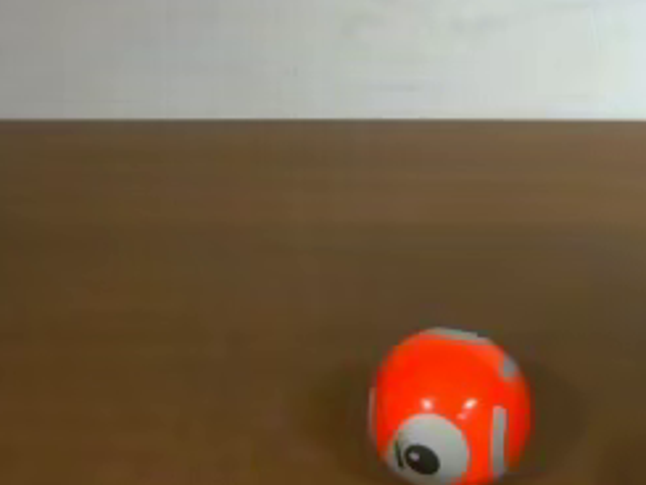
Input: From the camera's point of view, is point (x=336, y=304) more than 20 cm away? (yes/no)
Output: Yes.
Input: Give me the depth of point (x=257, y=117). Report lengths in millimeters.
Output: Roughly 638 mm.
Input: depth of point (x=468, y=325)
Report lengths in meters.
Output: Roughly 0.403 m.
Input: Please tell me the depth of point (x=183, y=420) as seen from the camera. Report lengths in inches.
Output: Roughly 14.2 in.
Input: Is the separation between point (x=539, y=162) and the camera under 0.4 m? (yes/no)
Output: No.
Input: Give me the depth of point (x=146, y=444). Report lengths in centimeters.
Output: Roughly 35.2 cm.
